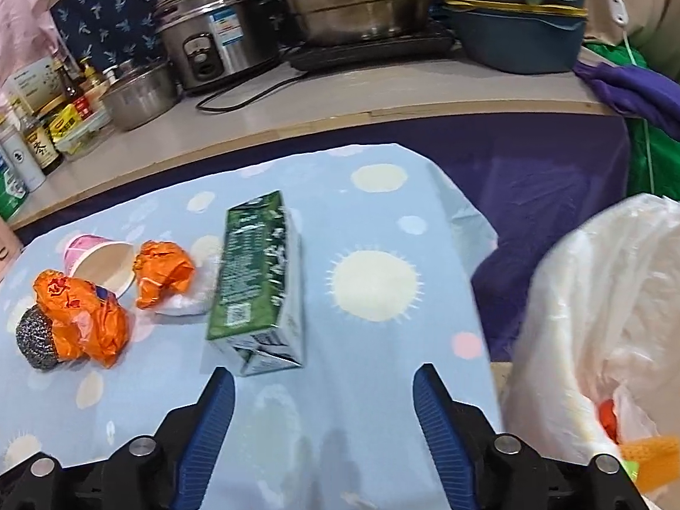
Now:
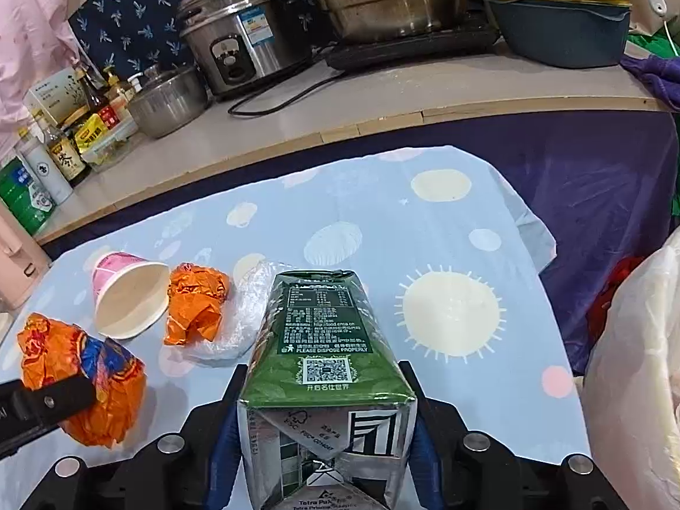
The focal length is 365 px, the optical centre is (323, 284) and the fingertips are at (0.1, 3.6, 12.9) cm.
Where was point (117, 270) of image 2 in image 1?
[87, 248]
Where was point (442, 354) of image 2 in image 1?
[362, 319]
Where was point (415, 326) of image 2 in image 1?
[341, 295]
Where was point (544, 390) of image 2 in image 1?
[454, 352]
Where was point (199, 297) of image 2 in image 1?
[173, 257]
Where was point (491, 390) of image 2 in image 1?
[404, 350]
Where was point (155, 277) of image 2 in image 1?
[122, 256]
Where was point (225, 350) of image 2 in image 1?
[191, 306]
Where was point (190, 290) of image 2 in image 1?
[162, 256]
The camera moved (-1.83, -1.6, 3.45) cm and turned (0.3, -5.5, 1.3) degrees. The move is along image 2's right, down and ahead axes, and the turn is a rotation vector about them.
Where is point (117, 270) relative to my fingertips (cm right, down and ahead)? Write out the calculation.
Same point in image 1: (87, 248)
Lens distortion: too large to triangulate
Estimated depth ≈ 27.3 cm
Right of the camera ≈ -17.5 cm
Down from the camera ≈ -1.2 cm
Offset = (right, down, depth) − fingertips = (-17.5, -1.2, 27.3) − (0.1, 3.6, 12.9) = (-17.6, -4.8, 14.4) cm
If I closed now, would that point be between the fingertips? no
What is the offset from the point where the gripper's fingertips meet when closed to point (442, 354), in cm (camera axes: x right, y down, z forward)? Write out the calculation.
Same point in image 1: (362, 319)
Lens distortion: too large to triangulate
Estimated depth ≈ 19.1 cm
Right of the camera ≈ 6.5 cm
Down from the camera ≈ 3.8 cm
Offset = (right, down, depth) − fingertips = (6.5, 3.8, 19.1) − (0.1, 3.6, 12.9) = (6.4, 0.2, 6.2) cm
If I closed now, would that point be between the fingertips? no
